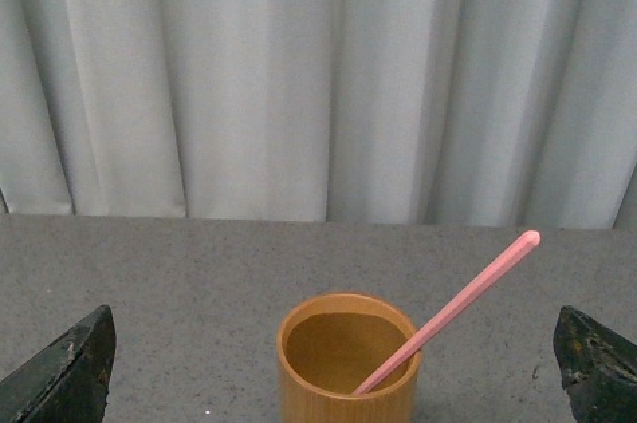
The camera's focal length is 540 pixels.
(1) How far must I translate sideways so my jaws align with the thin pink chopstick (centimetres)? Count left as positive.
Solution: -10.6
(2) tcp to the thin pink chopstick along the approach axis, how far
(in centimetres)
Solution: 12.7
